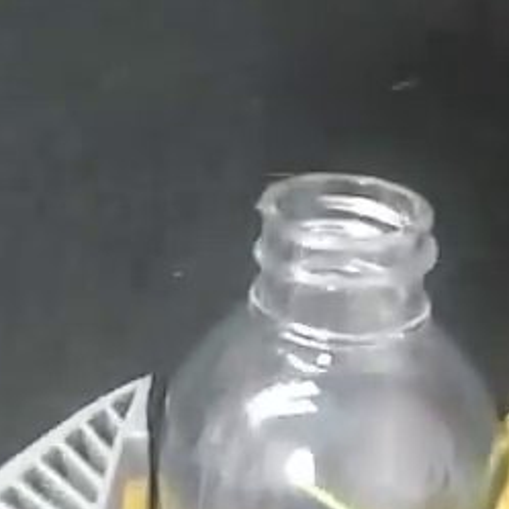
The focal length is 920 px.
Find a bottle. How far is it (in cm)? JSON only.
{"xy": [328, 465], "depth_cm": 10.6}
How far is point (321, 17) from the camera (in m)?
0.142
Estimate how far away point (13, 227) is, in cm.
15.7
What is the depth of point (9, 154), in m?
0.152
